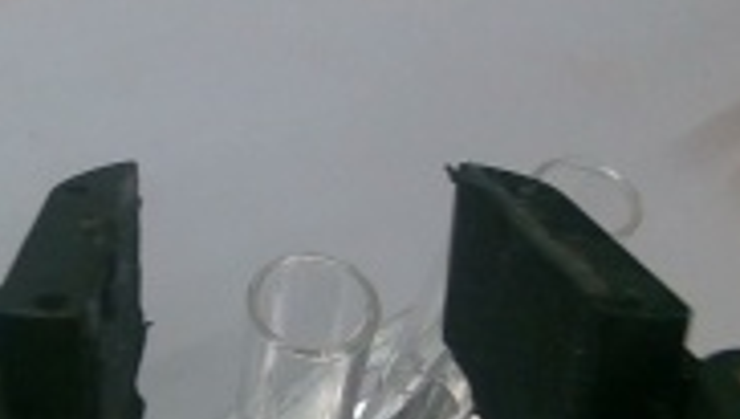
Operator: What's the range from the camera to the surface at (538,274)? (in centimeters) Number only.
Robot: 8.9
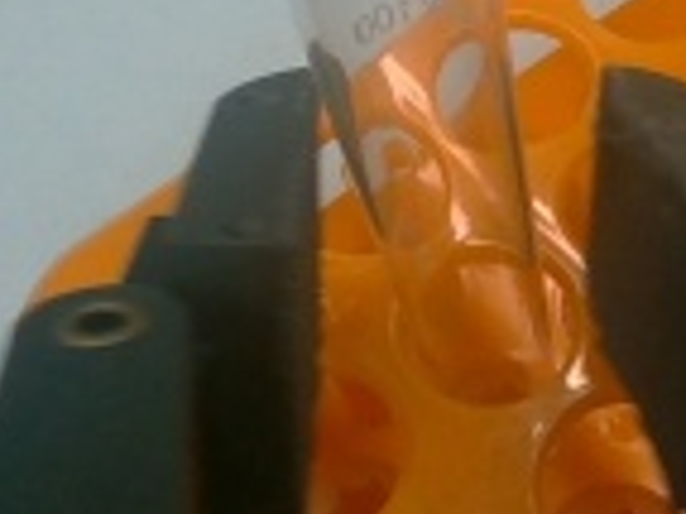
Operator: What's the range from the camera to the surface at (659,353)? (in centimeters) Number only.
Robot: 8.3
